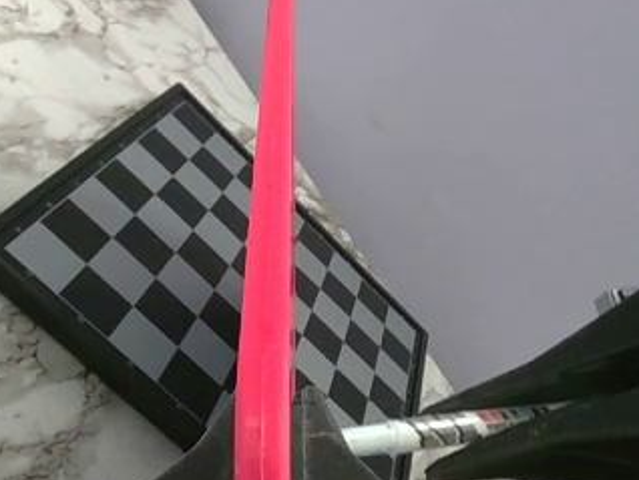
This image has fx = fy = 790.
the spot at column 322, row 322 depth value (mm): 601
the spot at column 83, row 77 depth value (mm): 609
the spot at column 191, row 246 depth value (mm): 535
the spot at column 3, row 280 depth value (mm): 406
